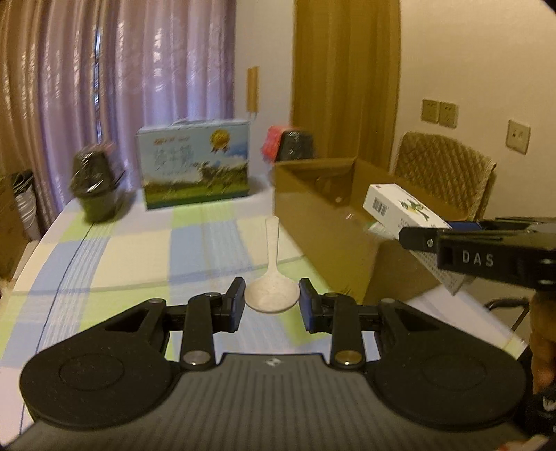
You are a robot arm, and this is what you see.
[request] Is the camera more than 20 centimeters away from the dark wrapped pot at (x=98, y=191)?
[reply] yep
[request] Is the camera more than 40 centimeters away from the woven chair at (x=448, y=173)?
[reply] yep
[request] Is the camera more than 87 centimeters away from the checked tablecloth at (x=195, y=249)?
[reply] nope
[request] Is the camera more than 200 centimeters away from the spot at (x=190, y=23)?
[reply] nope
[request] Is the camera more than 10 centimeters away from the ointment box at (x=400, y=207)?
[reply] yep
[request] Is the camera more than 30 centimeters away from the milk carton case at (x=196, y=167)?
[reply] yep
